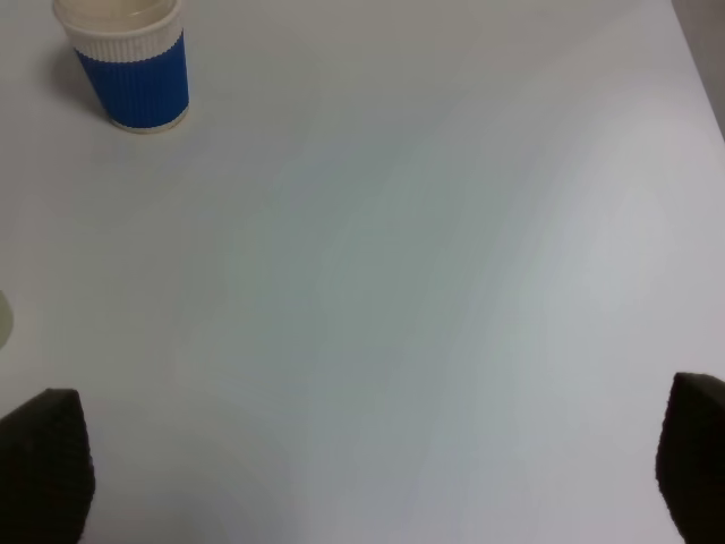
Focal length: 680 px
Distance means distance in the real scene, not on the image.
I'm wondering how far pixel column 154, row 59 is from pixel column 574, row 187. Round it. Reply in plain English.
Answer: The real-world distance between pixel column 574, row 187 and pixel column 154, row 59 is approximately 29 cm.
Pixel column 525, row 86 or pixel column 154, row 59: which one is farther away from the camera? Reply in plain English.
Answer: Of pixel column 525, row 86 and pixel column 154, row 59, the more distant from the viewpoint is pixel column 525, row 86.
How long would a straight line from pixel column 344, row 59 to pixel column 377, row 172 be? Round it. Reply in plain English.
Answer: A string stretched from pixel column 344, row 59 to pixel column 377, row 172 would measure 13 cm.
